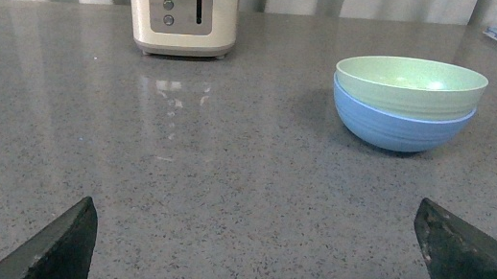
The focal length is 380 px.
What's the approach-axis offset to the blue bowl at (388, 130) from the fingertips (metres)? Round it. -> 0.22 m
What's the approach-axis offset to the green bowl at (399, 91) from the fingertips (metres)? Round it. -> 0.22 m
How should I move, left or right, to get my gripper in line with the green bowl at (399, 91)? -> Right
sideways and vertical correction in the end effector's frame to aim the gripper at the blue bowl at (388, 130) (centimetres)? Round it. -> 15 cm to the right and 10 cm down
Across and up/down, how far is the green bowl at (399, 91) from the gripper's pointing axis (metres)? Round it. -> 0.15 m to the right and 0.06 m down
